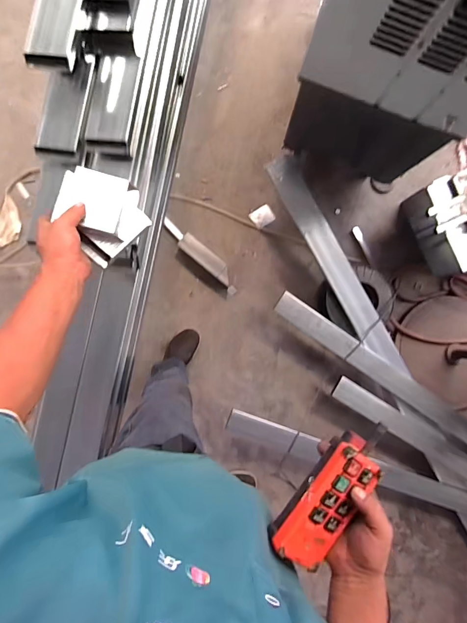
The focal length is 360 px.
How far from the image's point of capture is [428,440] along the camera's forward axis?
1394 mm

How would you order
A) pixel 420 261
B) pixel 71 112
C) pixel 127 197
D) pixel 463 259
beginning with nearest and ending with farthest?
1. pixel 127 197
2. pixel 71 112
3. pixel 463 259
4. pixel 420 261

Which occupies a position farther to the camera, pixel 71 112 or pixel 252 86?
pixel 252 86

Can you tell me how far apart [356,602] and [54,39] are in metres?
1.044

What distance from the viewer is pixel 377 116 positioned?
4.496 ft

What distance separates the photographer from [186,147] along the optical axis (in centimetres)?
141.4

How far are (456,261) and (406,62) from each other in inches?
26.58

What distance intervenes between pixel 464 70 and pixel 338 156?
2.343 ft

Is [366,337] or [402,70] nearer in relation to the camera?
[402,70]

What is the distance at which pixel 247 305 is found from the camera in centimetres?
144.6

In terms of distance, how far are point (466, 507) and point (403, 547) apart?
29.1cm

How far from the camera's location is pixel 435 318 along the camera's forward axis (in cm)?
137.5

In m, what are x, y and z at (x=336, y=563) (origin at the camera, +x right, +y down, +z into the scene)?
(0.133, 0.326, 0.472)

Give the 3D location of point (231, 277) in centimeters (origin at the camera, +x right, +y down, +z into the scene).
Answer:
(-0.7, -13.5, 144.1)

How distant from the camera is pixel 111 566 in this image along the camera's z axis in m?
0.230

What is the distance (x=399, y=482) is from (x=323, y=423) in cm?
39.0

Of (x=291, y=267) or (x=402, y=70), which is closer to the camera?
(x=402, y=70)

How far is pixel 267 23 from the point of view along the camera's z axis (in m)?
1.486

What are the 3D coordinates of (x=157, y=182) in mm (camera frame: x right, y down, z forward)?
(-192, -328, 923)

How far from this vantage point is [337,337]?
1297mm

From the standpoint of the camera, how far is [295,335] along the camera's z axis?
1.411 metres

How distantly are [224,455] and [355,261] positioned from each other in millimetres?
934

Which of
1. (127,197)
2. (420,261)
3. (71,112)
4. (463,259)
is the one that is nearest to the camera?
(127,197)
